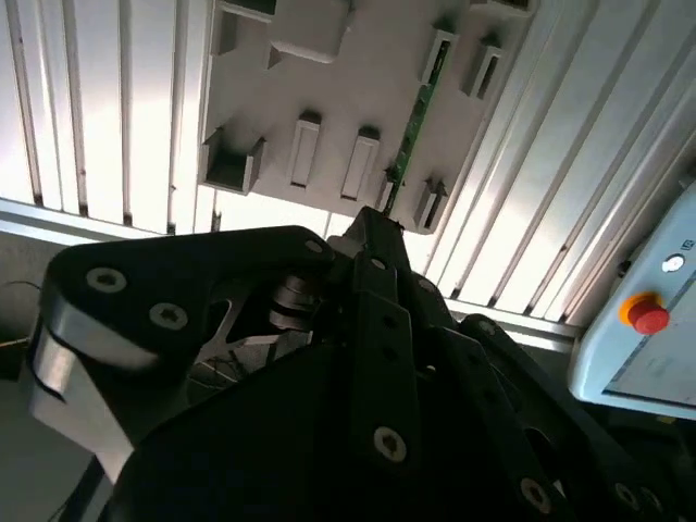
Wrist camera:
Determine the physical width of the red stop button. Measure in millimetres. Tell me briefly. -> Looks like 30 mm.
